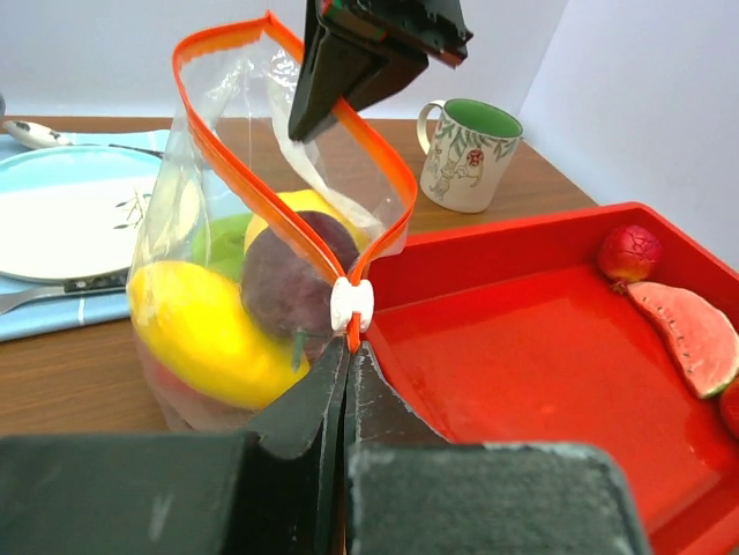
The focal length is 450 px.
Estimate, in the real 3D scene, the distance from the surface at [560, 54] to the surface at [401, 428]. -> Somewhere around 882 mm.
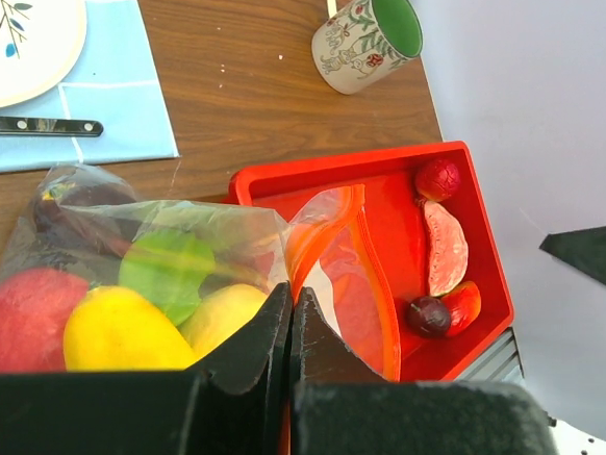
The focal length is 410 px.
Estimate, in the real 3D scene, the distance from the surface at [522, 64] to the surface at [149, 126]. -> Somewhere around 620 mm.
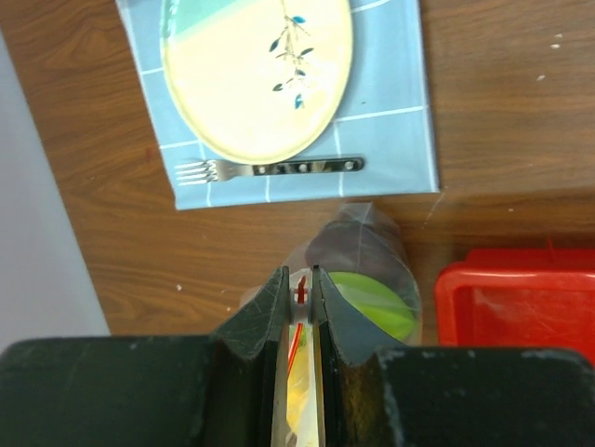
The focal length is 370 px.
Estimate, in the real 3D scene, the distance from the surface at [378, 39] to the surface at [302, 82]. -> Somewhere around 72 mm.
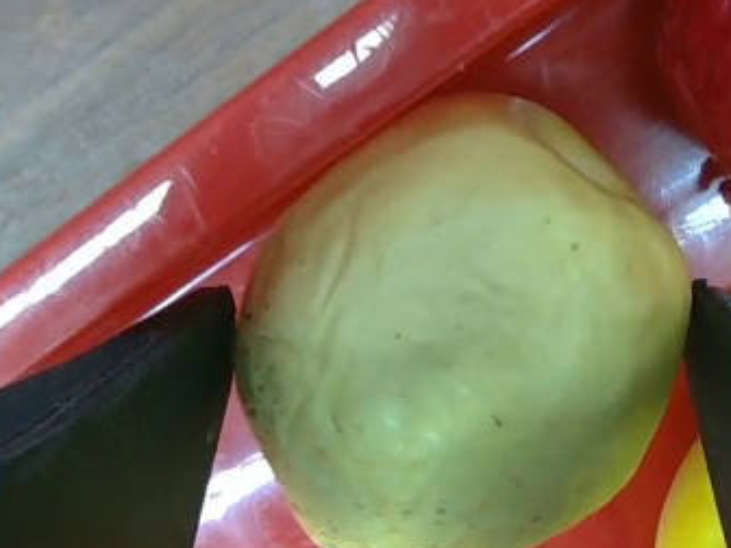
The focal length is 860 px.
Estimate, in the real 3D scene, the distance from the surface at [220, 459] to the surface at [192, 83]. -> Somewhere around 86 mm.
